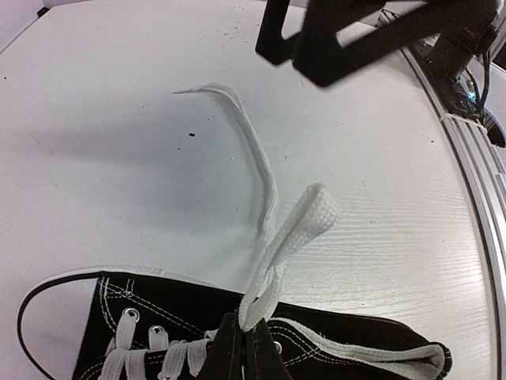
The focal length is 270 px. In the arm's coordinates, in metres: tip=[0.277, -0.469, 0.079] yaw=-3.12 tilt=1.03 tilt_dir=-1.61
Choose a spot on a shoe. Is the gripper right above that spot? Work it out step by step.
Shoe: pixel (153, 328)
Where the gripper would land: (236, 330)
Error right in the picture ≈ -0.046 m
Error up in the picture ≈ -0.003 m
Picture right, in the arm's axes = (cos(yaw), sin(yaw)) = (cos(-3.12), sin(-3.12)) = (-1.000, -0.022)
Picture up, in the arm's axes = (-sin(yaw), cos(yaw)) = (0.022, -1.000)
Move = error right × picture right + error up × picture up = -0.046 × (-1.000, -0.022) + (-0.003) × (0.022, -1.000) = (0.046, 0.004) m
New position = tip + move = (0.277, -0.469) + (0.046, 0.004) = (0.323, -0.465) m
Length of the move = √(0.046² + 0.004²) = 0.046 m
Lined up (within 0.02 m)? 0.046 ≥ 0.02, so no
